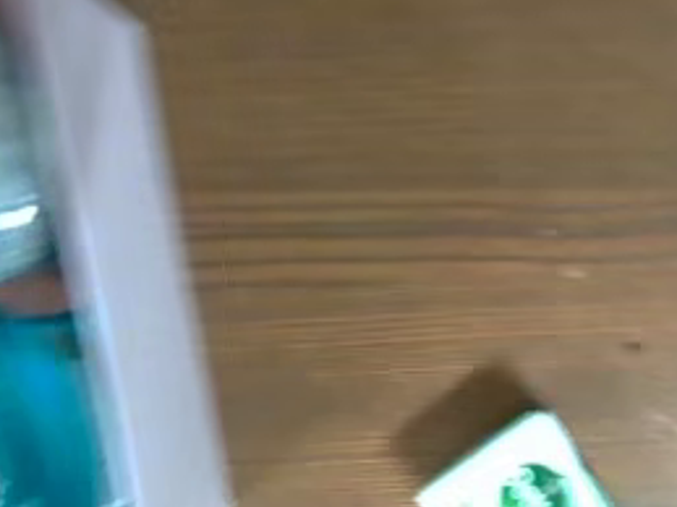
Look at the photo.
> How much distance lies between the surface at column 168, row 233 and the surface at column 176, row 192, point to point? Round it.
1 inch
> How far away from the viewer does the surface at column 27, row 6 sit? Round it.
10 inches
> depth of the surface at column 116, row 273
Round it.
11 inches
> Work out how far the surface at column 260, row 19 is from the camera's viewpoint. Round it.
13 inches
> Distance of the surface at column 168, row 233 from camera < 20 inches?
yes
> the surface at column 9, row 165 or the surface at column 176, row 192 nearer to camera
the surface at column 9, row 165
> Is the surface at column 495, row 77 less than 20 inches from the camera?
yes
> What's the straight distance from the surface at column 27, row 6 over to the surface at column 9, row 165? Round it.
2 inches
